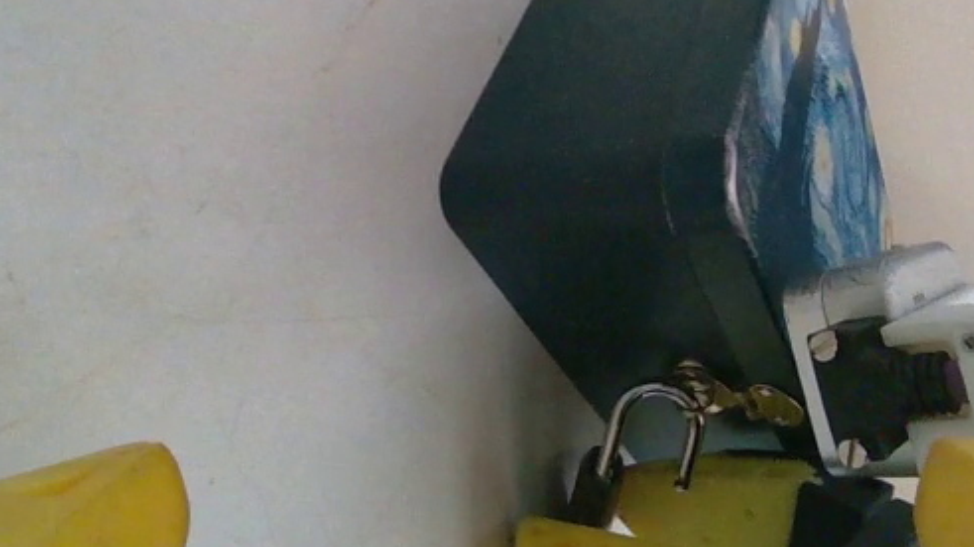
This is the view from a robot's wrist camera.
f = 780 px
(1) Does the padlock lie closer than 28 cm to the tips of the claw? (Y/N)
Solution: Y
